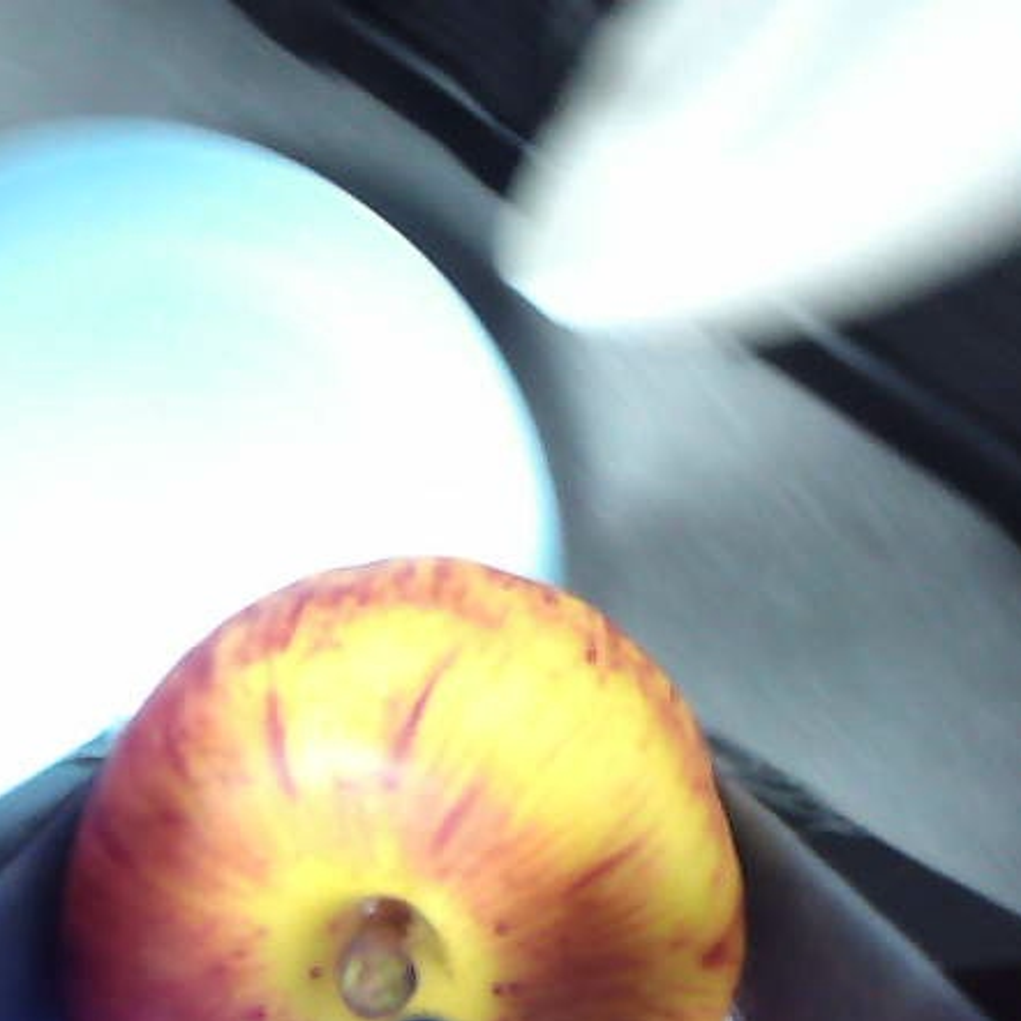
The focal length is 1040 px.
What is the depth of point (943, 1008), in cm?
7.8
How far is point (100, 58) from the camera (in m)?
0.27
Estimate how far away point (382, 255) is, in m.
0.24
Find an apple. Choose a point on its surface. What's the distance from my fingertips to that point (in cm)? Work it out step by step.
Where the fingertips would meet: at (405, 751), depth ≈ 13.4 cm
Apple: at (416, 795), depth ≈ 8.6 cm
Forward = object depth − fingertip depth = 8.6 − 13.4 = -4.8 cm
Right of the fingertips ≈ 0.1 cm
Down from the fingertips ≈ -0.6 cm
Straight-line distance = √(forward² + right² + down²) = √((-4.8)² + 0.1² + (-0.6)²) = 4.8 cm
